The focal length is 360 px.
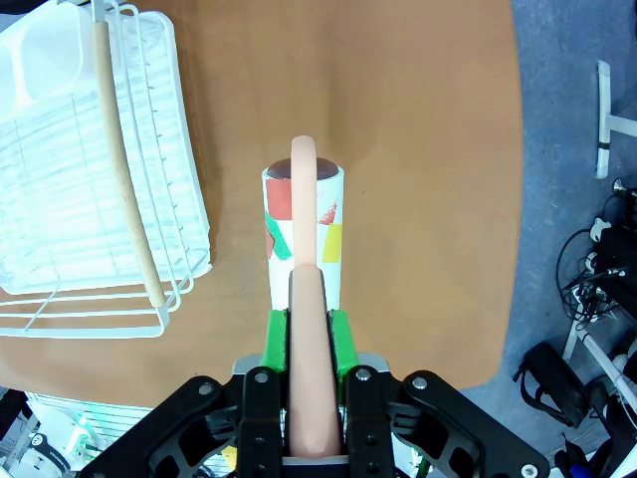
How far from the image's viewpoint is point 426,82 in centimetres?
33.9

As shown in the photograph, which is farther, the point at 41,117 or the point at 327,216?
the point at 41,117

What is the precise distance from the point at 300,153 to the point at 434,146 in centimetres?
25.0

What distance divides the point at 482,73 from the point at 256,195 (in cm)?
28.5

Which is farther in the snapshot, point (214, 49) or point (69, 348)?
point (69, 348)

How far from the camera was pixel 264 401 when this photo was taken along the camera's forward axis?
93 millimetres

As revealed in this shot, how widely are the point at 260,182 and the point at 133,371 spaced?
0.380m

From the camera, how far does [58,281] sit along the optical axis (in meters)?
0.445

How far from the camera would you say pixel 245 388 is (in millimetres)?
98

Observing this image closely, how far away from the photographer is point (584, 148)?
36.41 inches

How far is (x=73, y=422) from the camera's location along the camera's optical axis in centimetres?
69.4

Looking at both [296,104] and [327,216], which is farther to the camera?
[296,104]

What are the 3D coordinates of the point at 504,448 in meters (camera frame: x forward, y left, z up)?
(0.073, -0.047, -0.052)

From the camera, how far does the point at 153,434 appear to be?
8.0 cm

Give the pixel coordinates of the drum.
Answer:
(331,242)

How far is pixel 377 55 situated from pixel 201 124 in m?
0.200

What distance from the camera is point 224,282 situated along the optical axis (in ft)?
1.429

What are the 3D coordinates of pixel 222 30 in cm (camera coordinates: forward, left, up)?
(32.1, 10.1, 22.5)
